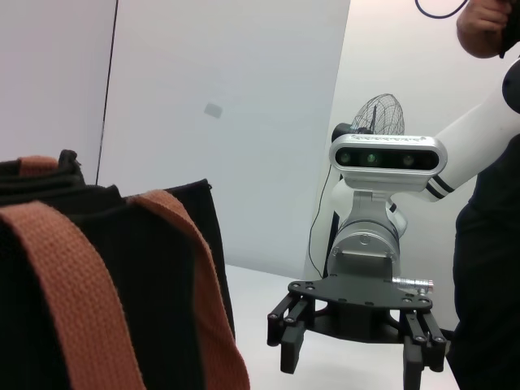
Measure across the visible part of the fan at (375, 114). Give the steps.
Actual span ≈ 19.0 cm
Endpoints: (357, 114), (402, 114)
Span in pixels = 402 - 357 = 45 px
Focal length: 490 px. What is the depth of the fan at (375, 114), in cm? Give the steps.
Distance = focal length * actual span / span in pixels = 490 * 19.0 / 45 = 206.9 cm
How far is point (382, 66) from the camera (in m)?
2.129
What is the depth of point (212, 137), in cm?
86.0
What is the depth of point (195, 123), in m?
0.862
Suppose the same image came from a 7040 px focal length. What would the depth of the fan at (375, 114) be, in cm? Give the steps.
Distance = focal length * actual span / span in pixels = 7040 * 19.0 / 45 = 2972.4 cm
